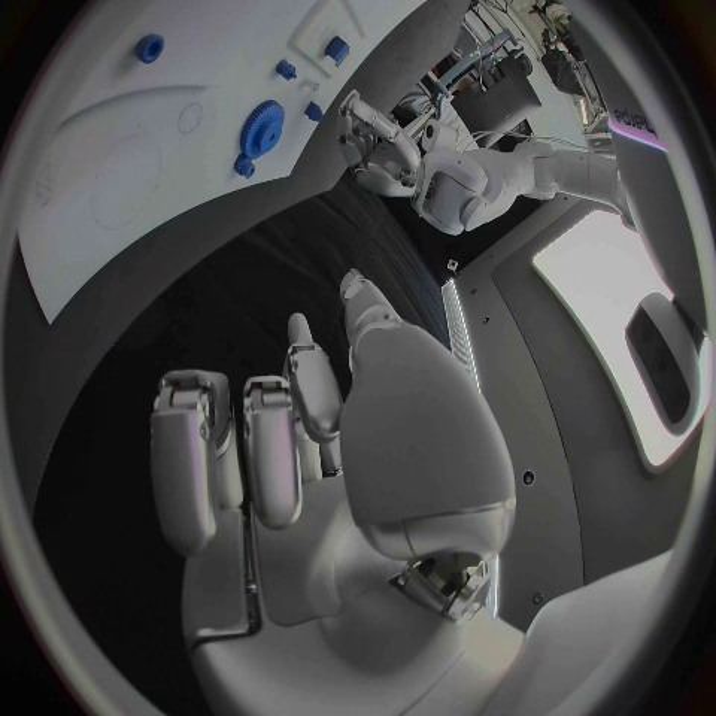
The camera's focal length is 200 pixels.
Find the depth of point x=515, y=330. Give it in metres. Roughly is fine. 1.6 meters
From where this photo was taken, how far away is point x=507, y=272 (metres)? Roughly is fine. 2.0 meters
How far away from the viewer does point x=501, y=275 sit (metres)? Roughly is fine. 2.1 meters
